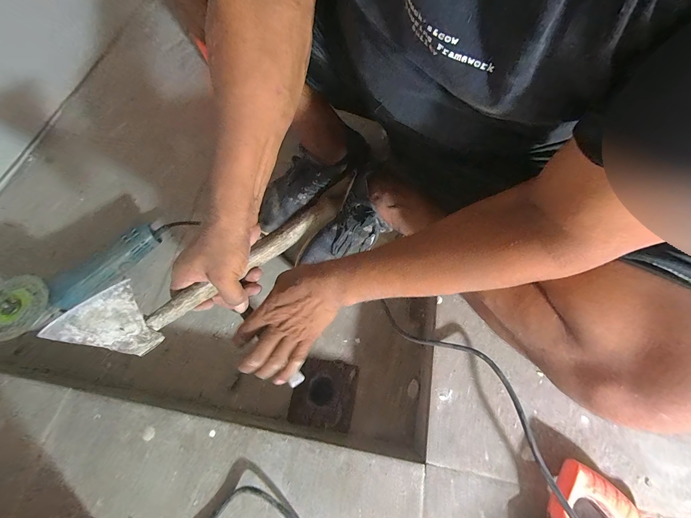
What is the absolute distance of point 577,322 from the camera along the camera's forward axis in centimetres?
27.6

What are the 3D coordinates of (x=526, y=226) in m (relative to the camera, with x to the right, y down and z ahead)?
(0.143, -0.025, 0.230)

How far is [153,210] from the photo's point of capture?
0.630 m

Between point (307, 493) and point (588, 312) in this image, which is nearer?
point (588, 312)

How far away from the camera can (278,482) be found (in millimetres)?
369

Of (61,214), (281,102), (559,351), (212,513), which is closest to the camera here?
(559,351)

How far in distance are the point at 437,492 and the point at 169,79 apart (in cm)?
103.9

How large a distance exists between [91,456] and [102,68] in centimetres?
94.6

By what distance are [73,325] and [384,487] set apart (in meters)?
0.386

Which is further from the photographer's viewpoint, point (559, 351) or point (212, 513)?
point (212, 513)

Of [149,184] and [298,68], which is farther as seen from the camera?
[149,184]

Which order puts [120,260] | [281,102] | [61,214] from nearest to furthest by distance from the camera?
[281,102]
[120,260]
[61,214]

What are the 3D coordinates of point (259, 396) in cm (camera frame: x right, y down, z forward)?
(-14.5, 23.2, 49.1)

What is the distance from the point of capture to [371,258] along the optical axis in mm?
333

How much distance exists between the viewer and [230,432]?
15.38 inches

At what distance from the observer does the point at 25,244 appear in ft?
1.932

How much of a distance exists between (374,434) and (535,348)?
0.939 feet

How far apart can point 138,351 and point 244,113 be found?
0.291m

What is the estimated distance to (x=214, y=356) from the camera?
51.4 centimetres

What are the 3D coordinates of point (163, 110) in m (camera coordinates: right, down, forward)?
(-0.457, -0.374, 0.733)

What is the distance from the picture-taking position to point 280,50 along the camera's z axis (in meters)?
0.298

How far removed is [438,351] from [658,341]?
9.05 inches

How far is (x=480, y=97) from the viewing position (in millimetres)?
211
